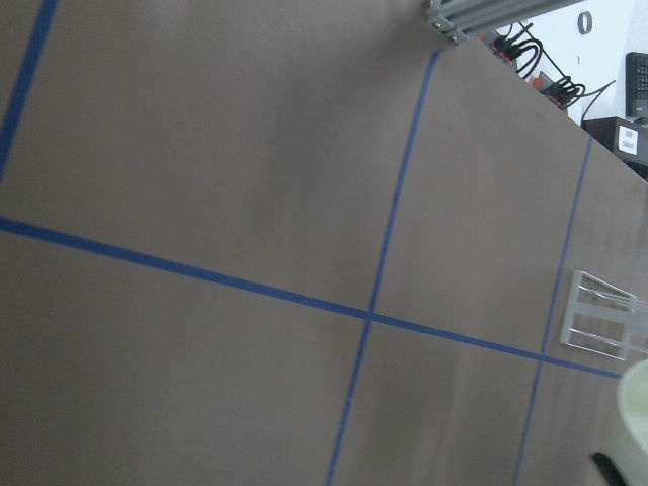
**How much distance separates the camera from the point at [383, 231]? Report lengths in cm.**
58.3 centimeters

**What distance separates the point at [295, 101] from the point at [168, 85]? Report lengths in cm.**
13.2 centimeters

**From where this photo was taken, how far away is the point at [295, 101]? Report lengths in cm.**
50.0 centimeters

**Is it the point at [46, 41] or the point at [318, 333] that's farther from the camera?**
the point at [318, 333]

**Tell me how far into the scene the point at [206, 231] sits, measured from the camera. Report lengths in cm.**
45.8 centimeters

